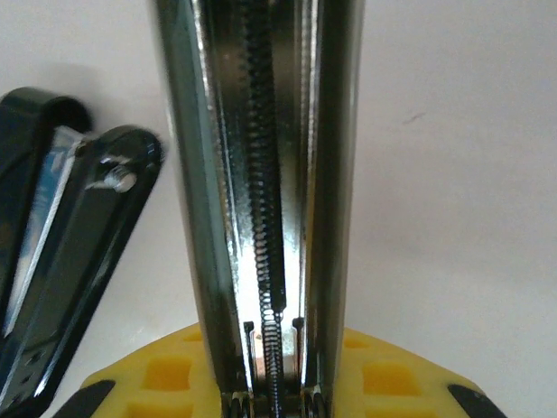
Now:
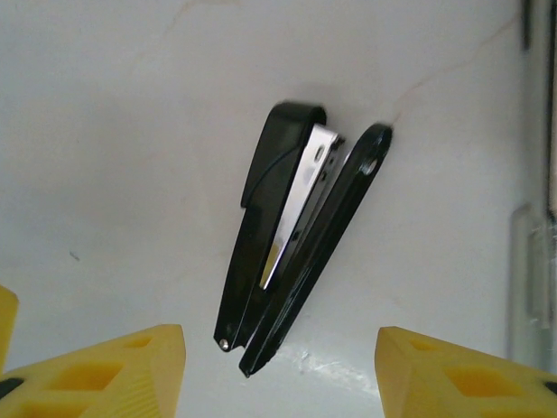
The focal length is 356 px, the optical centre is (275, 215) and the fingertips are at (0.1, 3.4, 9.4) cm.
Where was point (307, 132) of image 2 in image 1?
[45, 133]
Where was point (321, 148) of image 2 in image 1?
[63, 154]
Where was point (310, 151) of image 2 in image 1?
[52, 157]
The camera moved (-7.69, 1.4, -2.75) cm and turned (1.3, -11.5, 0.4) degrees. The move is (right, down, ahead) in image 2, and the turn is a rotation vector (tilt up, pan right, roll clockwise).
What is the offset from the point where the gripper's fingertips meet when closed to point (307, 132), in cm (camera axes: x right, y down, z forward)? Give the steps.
In image 1: (45, 133)
Lens distortion: small
With the camera's turn undone = (45, 133) rotated by (-1.3, 11.5, -0.4) degrees = (136, 150)
Parallax in x = 136 − 307 = -171 px
Pixels from centre = 136 − 275 = -139 px
Depth = (focal length × move right − pixels from centre × move ahead) ÷ parallax = (356 × (-7.69) − (-139) × (-2.75)) ÷ (-171) = (-2737.64 − 382.25) ÷ (-171) = -3119.89 ÷ (-171) = 18.2 cm
Right of the camera = (x − centre x) × depth ÷ focal length = (307 − 275) × 18.2 ÷ 356 = 1.6 cm
Down from the camera = (y − centre y) × depth ÷ focal length = (132 − 215) × 18.2 ÷ 356 = -4.2 cm
Offset = (right, down, depth) − fingertips = (1.6, -4.2, 18.2) − (0.1, 3.4, 9.4) = (1.5, -7.6, 8.8) cm
Would closing now pinch that exact spot? no
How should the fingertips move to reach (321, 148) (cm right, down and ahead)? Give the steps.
In image 1: (63, 154)
Lens distortion: small
With the camera's turn undone = (63, 154) rotated by (-1.3, 11.5, -0.4) degrees = (151, 168)
Parallax in x = 151 − 321 = -170 px
Pixels from centre = 151 − 275 = -124 px
Depth = (focal length × move right − pixels from centre × move ahead) ÷ parallax = (356 × (-7.69) − (-124) × (-2.75)) ÷ (-170) = (-2737.64 − 341) ÷ (-170) = -3078.64 ÷ (-170) = 18.1 cm
Right of the camera = (x − centre x) × depth ÷ focal length = (321 − 275) × 18.1 ÷ 356 = 2.3 cm
Down from the camera = (y − centre y) × depth ÷ focal length = (148 − 215) × 18.1 ÷ 356 = -3.4 cm
Offset = (right, down, depth) − fingertips = (2.3, -3.4, 18.1) − (0.1, 3.4, 9.4) = (2.2, -6.8, 8.7) cm
Would closing now pinch that exact spot? no
